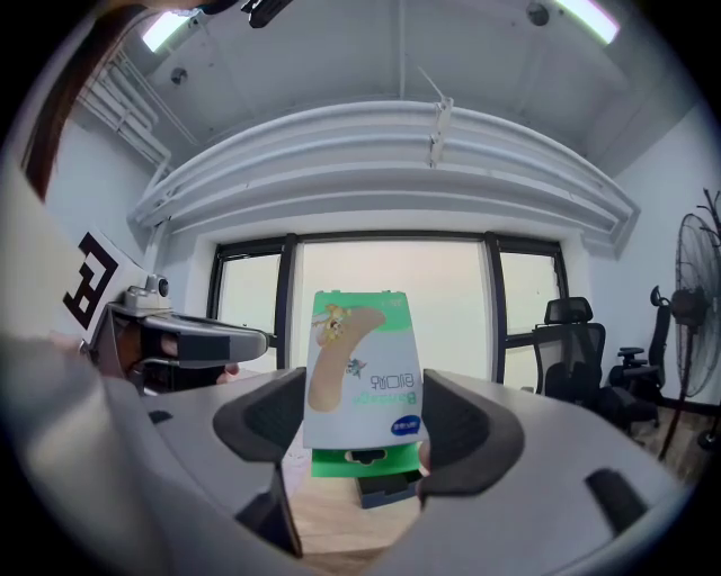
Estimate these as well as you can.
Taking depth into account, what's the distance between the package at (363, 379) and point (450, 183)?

54 inches.

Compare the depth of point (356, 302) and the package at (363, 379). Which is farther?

Point (356, 302).

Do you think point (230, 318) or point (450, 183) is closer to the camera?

Point (450, 183).

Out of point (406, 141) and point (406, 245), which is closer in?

Point (406, 141).

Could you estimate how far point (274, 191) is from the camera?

45 inches.

